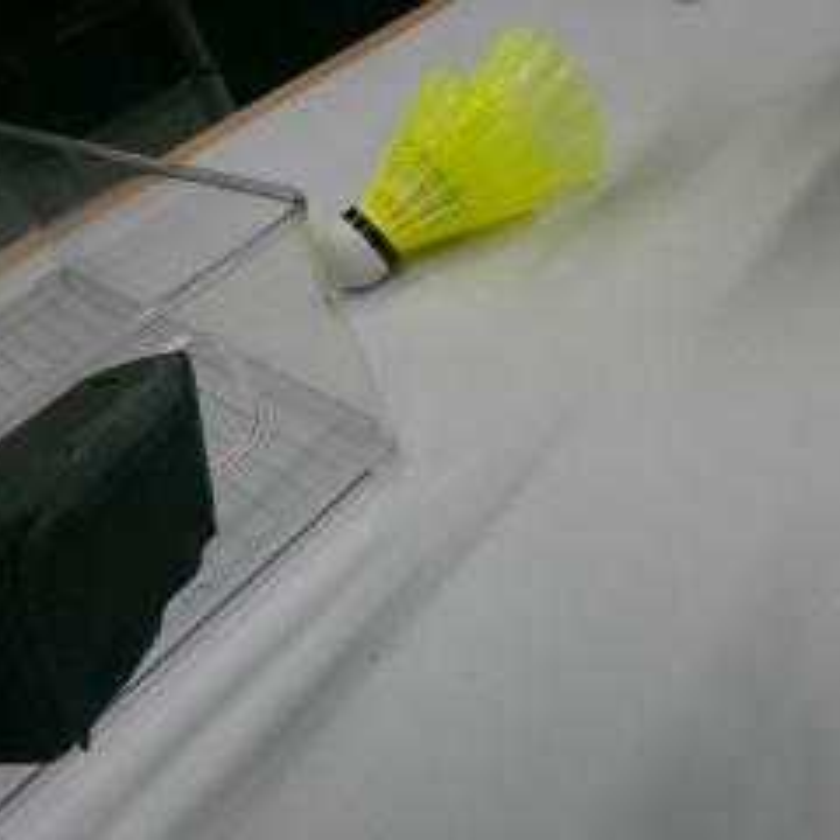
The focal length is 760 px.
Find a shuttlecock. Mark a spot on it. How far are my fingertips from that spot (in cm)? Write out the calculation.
Where the fingertips would meet: pixel (557, 433), depth ≈ 11.2 cm
Shuttlecock: pixel (498, 138), depth ≈ 28.1 cm
Forward = object depth - fingertip depth = 28.1 - 11.2 = 16.9 cm
Right of the fingertips ≈ -0.7 cm
Down from the fingertips ≈ -10.6 cm
Total distance = √(forward² + right² + down²) = √(16.9² + (-0.7)² + (-10.6)²) = 20.0 cm
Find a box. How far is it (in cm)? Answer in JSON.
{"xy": [22, 257], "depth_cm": 34.9}
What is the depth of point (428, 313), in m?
0.271
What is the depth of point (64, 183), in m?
0.271
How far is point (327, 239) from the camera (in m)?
0.285
